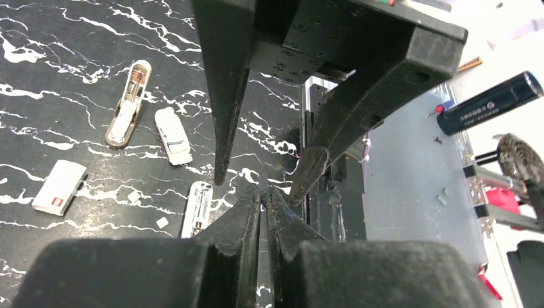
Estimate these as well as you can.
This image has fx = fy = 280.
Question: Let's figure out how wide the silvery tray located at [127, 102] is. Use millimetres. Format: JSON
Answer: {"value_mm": 26}

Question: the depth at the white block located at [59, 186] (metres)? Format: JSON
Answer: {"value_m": 0.290}

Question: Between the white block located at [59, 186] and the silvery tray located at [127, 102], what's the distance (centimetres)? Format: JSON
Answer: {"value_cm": 12.7}

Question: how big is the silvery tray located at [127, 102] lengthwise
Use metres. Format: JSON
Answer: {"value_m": 0.114}

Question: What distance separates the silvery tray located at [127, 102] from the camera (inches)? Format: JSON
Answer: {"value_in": 14.0}

